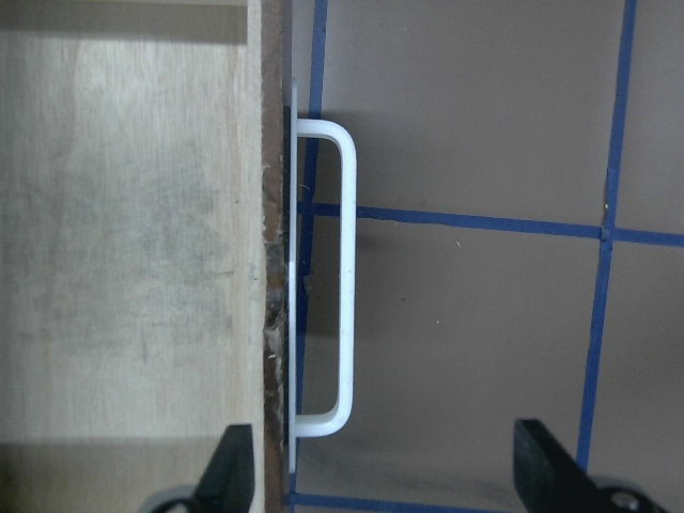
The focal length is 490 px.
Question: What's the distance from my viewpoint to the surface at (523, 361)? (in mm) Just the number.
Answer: 398

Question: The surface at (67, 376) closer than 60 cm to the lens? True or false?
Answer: true

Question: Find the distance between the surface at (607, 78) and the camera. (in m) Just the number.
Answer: 0.38

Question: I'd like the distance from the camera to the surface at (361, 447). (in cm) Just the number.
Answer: 41

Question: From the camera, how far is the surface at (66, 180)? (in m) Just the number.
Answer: 0.28

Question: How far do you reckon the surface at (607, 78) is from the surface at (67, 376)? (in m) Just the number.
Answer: 0.43

